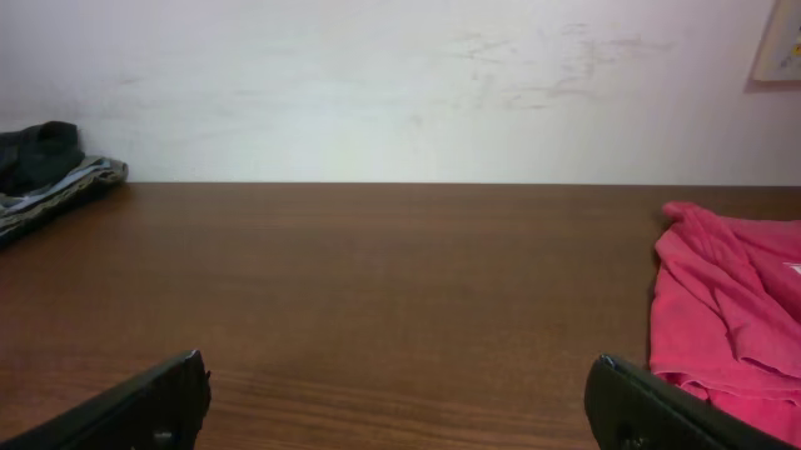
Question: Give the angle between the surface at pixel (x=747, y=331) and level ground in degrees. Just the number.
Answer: 1

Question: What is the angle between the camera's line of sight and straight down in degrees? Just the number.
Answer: 61

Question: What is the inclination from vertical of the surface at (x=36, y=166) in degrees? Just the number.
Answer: 47

